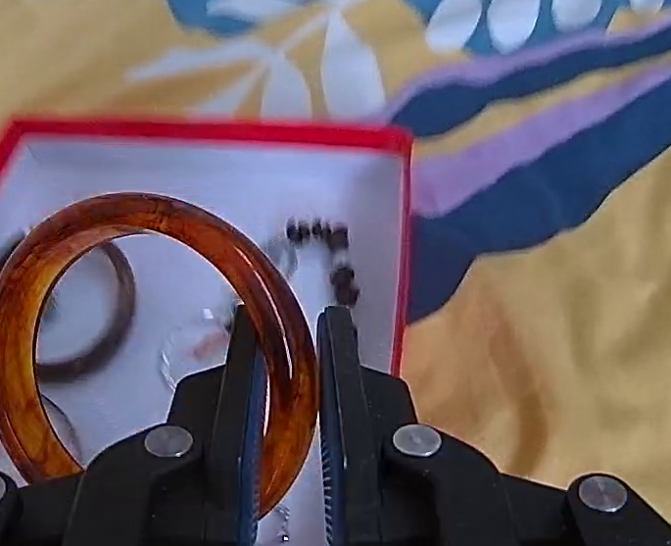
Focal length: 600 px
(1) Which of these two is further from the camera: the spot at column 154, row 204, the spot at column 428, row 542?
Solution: The spot at column 154, row 204
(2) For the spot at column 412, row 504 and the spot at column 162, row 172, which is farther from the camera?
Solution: The spot at column 162, row 172
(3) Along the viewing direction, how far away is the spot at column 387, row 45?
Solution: 327 millimetres
